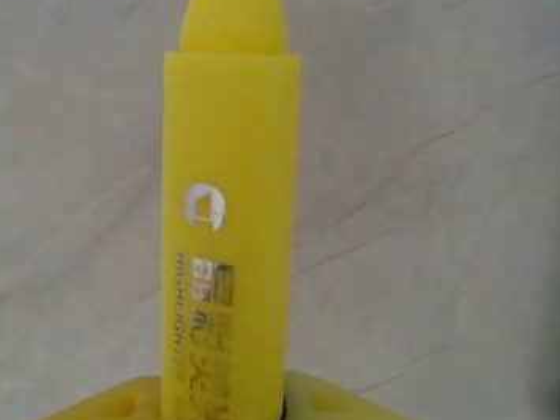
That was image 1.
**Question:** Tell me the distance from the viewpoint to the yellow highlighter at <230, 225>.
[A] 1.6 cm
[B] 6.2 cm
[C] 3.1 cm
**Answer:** B

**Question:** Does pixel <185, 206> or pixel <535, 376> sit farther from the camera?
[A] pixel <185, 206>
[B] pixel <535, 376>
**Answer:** B

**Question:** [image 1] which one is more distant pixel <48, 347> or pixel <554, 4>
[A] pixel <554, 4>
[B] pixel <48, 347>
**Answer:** B

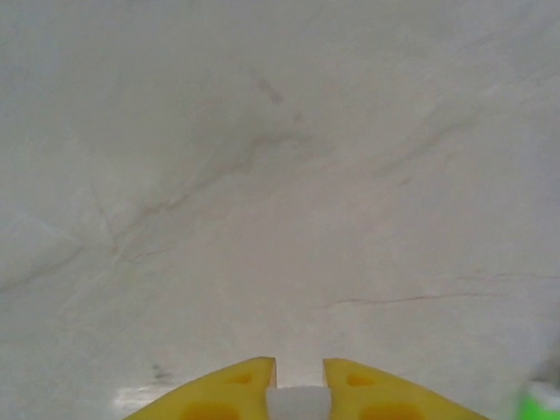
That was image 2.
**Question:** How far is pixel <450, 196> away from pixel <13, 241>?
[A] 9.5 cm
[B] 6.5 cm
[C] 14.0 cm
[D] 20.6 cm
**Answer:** C

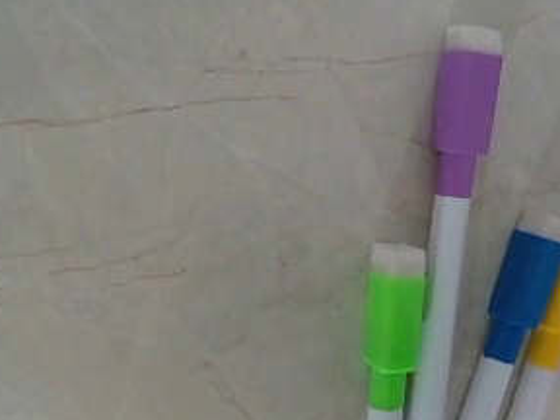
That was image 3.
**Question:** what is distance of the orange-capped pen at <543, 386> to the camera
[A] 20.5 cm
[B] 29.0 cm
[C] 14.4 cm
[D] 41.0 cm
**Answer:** A

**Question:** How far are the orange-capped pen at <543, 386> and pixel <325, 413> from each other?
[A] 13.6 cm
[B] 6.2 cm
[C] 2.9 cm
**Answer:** B

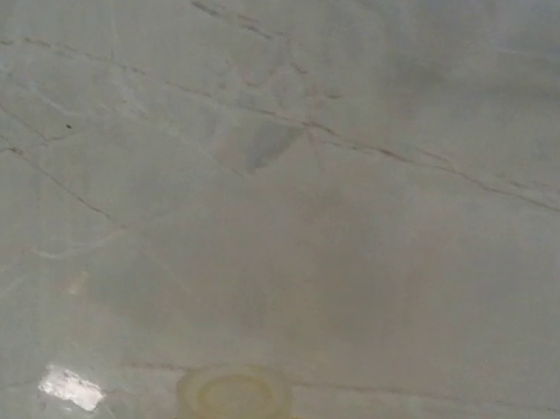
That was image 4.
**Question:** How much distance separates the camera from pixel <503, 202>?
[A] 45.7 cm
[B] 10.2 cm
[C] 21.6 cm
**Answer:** B

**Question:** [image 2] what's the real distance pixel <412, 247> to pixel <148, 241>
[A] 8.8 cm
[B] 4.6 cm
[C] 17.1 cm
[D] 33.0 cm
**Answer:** A

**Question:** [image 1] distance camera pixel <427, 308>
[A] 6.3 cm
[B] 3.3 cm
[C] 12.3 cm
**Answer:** C

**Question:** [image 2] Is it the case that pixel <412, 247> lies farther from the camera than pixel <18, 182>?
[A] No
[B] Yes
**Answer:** B

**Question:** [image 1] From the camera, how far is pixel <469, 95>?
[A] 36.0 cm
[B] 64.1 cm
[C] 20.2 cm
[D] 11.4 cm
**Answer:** D

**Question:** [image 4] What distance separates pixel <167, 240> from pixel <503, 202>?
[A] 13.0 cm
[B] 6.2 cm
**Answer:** B

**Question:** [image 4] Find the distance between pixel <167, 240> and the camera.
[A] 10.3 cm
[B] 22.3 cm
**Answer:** A

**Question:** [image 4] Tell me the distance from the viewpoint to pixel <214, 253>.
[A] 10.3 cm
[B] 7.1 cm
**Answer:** A

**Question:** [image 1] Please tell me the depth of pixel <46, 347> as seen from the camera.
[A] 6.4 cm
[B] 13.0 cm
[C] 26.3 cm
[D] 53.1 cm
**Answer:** B

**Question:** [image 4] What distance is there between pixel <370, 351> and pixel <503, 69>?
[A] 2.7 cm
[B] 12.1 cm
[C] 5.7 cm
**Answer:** C

